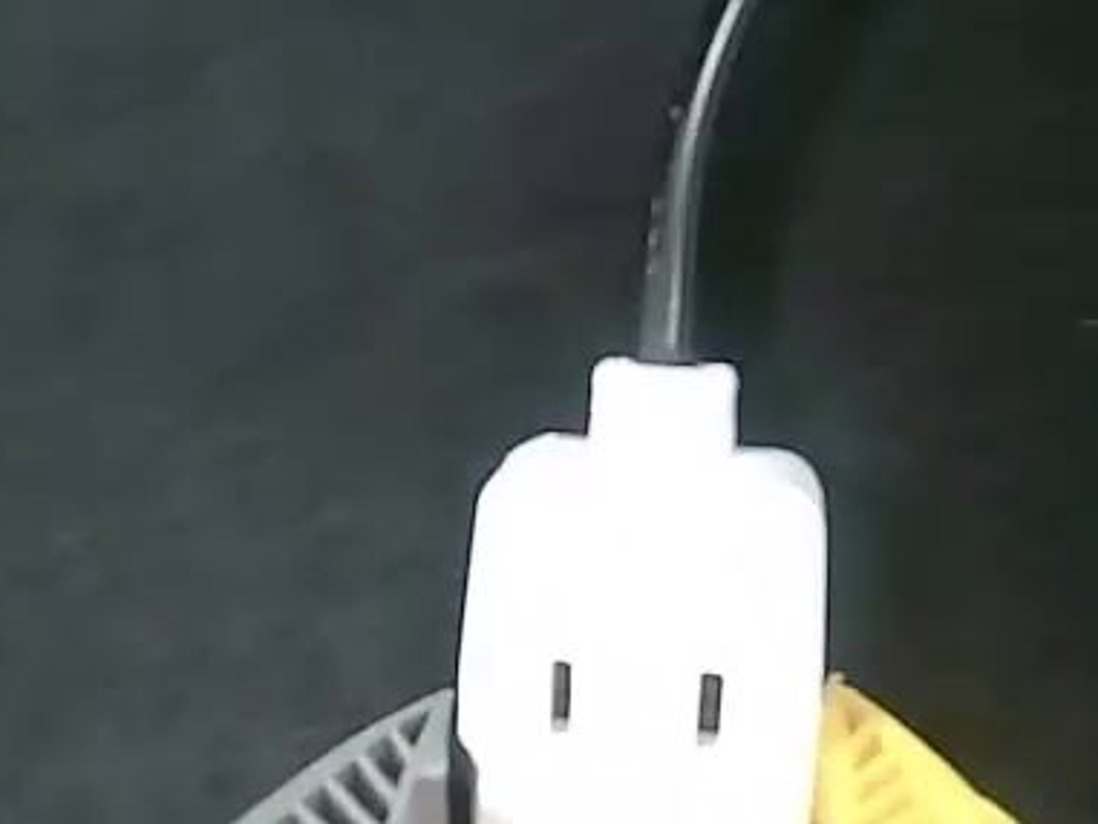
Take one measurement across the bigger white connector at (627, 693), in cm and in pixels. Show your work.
Physical span: about 2.7 cm
Endpoints: (460, 678), (819, 712)
Span in the image = sqrt((819 - 460)^2 + (712 - 678)^2) = 361 px
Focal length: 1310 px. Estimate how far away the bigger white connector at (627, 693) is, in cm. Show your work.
Depth = focal length * physical span / span in the image = 1310 * 2.7 / 361 = 9.8 cm
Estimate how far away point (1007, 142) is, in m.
0.113
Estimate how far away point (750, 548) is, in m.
0.097
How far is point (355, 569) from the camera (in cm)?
12.5
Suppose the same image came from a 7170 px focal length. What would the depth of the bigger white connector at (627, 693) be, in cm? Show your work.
Depth = focal length * physical span / span in the image = 7170 * 2.7 / 361 = 53.6 cm
